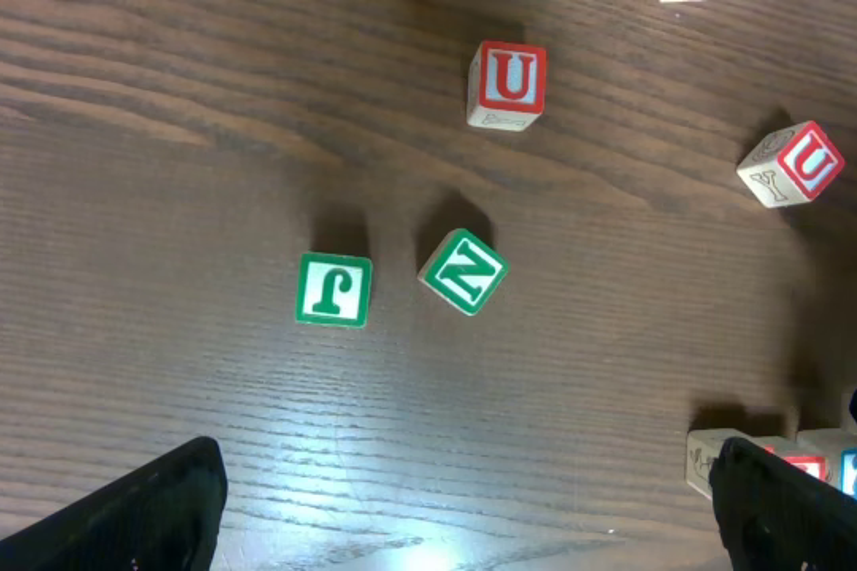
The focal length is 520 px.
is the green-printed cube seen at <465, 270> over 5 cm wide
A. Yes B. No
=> B
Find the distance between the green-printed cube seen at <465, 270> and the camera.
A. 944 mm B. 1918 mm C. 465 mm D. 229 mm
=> D
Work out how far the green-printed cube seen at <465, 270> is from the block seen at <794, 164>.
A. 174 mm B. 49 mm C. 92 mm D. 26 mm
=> A
